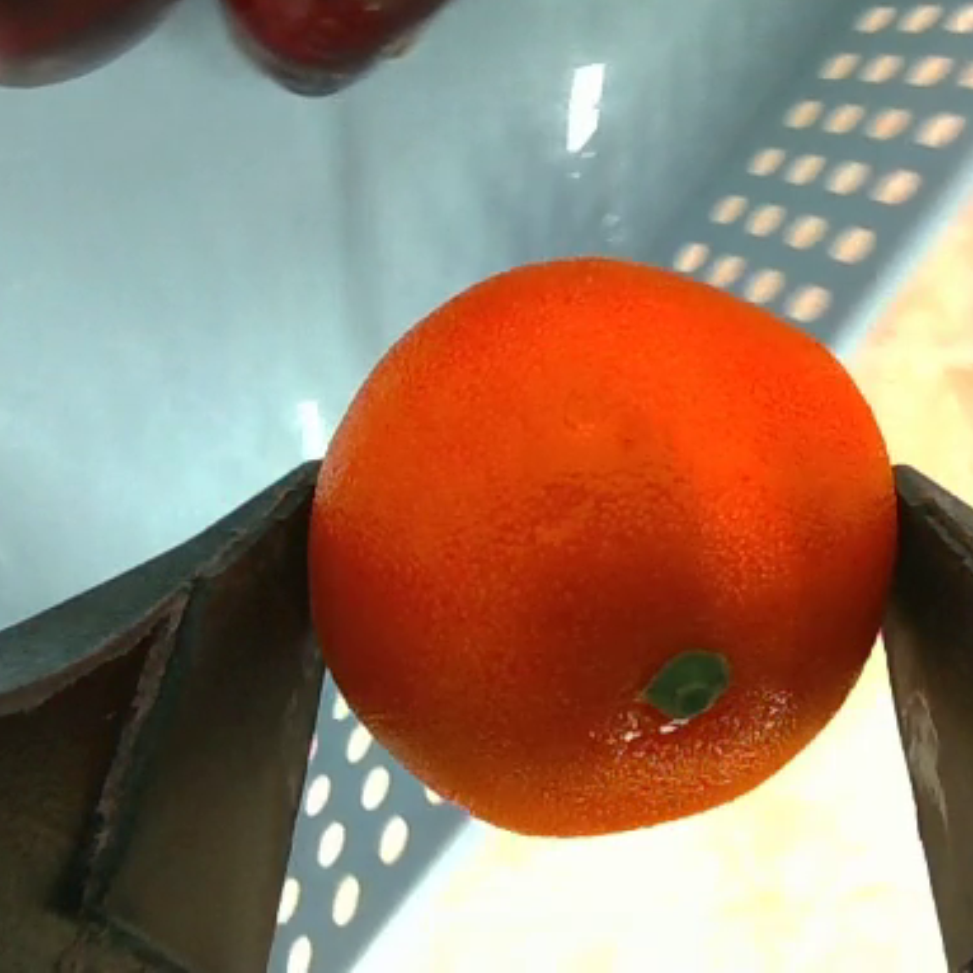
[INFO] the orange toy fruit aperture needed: 2.6 inches
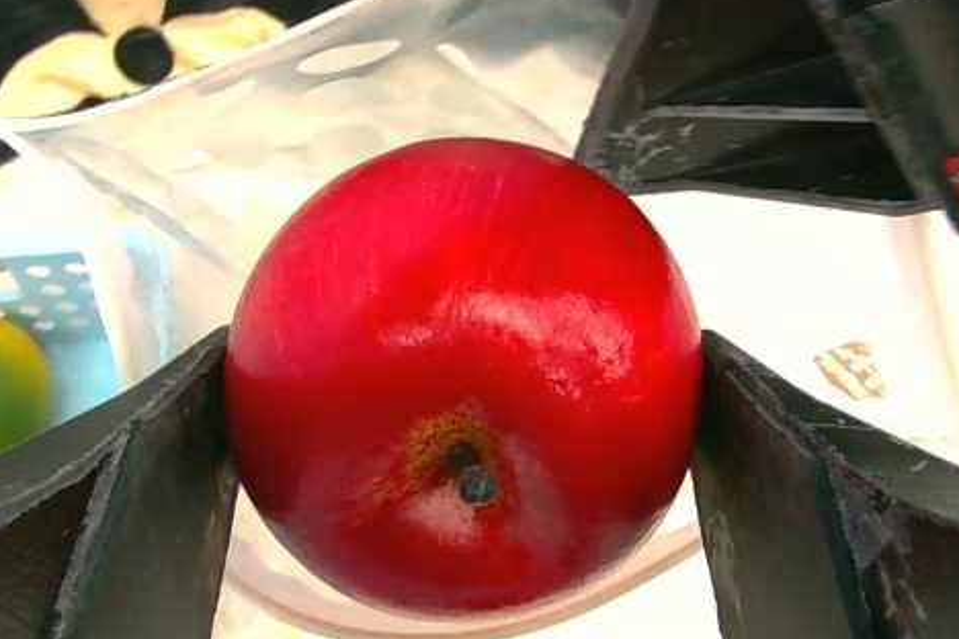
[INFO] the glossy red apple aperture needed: 2.8 inches
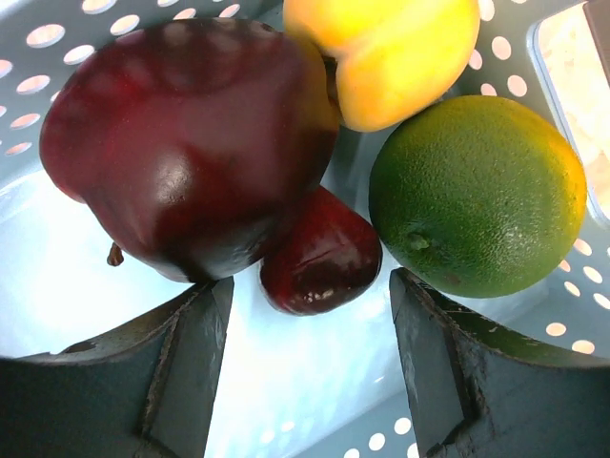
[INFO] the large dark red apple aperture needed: 2.8 inches
